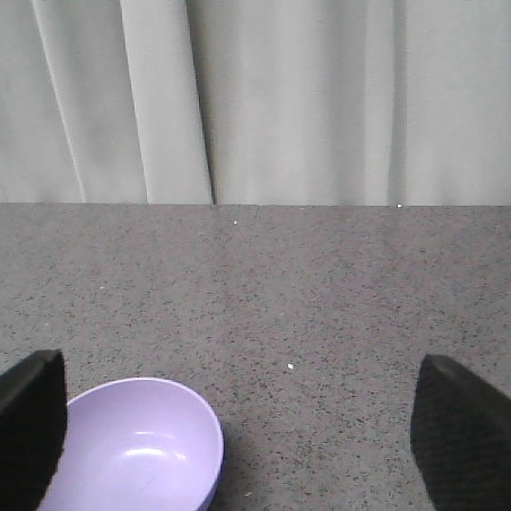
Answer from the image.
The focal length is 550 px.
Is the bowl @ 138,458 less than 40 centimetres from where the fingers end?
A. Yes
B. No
A
